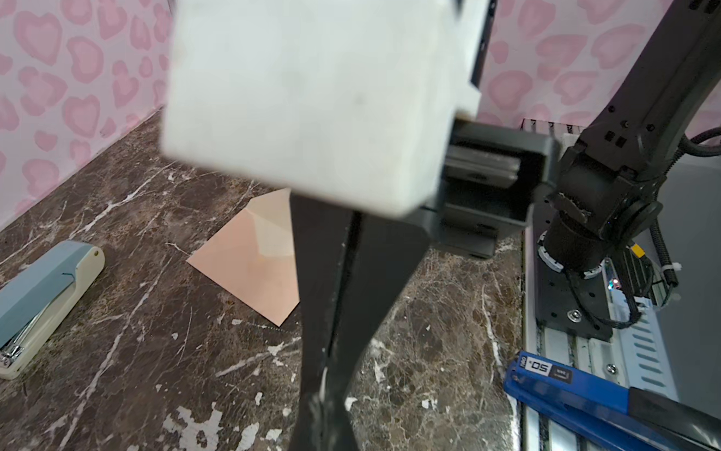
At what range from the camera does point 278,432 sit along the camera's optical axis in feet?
1.125

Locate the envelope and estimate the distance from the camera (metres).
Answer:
(249, 269), 0.460 metres

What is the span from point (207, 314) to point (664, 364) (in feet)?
1.565

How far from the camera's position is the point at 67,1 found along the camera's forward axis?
528 millimetres

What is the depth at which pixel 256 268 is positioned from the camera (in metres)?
0.462

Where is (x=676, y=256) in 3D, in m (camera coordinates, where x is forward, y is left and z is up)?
(0.499, -0.383, -0.033)

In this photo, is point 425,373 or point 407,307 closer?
point 425,373

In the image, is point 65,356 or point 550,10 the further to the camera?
point 550,10

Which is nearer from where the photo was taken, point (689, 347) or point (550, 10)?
point (689, 347)

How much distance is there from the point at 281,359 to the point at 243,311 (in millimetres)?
74

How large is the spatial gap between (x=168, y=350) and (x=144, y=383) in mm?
36

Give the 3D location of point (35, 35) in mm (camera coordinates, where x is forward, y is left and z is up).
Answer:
(497, 501, 274)

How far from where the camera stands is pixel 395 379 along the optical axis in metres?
0.382

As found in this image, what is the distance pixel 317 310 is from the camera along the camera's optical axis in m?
0.110

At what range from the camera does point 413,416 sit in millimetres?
361

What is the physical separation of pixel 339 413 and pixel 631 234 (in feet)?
1.324

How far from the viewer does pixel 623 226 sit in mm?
389

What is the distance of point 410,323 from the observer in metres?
0.425
